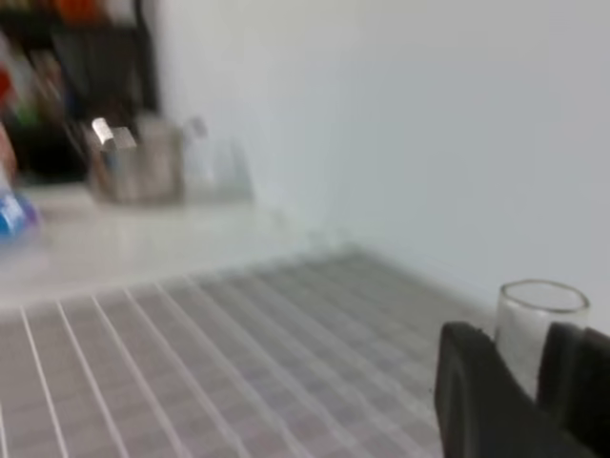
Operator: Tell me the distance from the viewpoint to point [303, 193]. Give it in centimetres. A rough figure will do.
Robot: ~103 cm
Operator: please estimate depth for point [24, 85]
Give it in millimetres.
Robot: ~1566 mm
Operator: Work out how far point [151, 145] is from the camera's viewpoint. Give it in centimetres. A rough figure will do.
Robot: ~115 cm
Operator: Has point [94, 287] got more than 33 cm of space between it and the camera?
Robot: yes
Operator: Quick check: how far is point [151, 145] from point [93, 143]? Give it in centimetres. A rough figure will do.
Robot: ~11 cm
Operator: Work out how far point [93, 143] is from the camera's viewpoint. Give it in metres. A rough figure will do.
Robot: ~1.15 m
